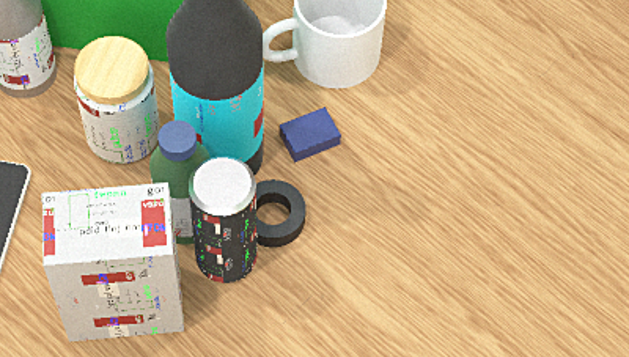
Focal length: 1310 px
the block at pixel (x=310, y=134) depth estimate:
118.3cm
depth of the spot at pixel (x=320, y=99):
122.3cm
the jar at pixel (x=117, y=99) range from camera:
109.0cm
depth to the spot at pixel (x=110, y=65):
110.0cm
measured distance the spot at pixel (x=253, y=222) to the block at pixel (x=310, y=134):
15.0cm
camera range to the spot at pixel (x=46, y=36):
117.0cm
